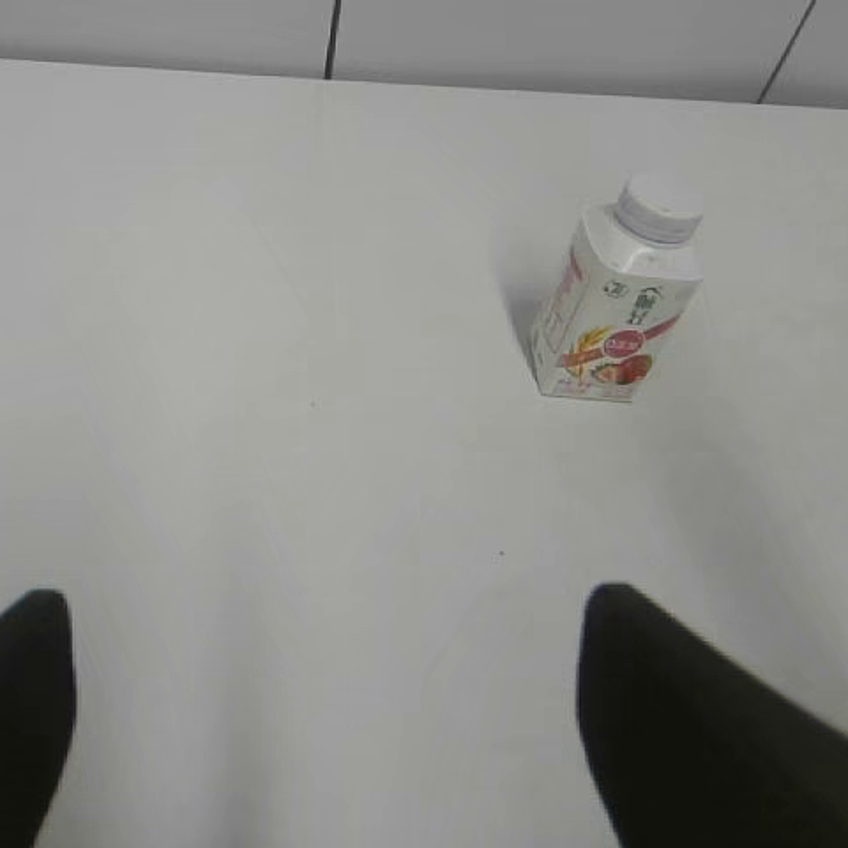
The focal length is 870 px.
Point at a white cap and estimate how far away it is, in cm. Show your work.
Position in the image: (658, 207)
Edges: (625, 191), (697, 227)
Size in pixels = sqrt((697 - 625)^2 + (227 - 191)^2) = 80 px
Physical size: about 3.8 cm
Depth = focal length * physical size / size in pixels = 870 * 3.8 / 80 = 41.3 cm
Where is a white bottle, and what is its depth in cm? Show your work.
Position in the image: (631, 278)
Edges: (574, 397), (671, 179)
Size in pixels = sqrt((671 - 574)^2 + (397 - 179)^2) = 239 px
Physical size: about 12.5 cm
Depth = focal length * physical size / size in pixels = 870 * 12.5 / 239 = 45.5 cm
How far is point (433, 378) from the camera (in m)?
0.486
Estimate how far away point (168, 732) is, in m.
0.340
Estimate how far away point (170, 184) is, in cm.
58.7
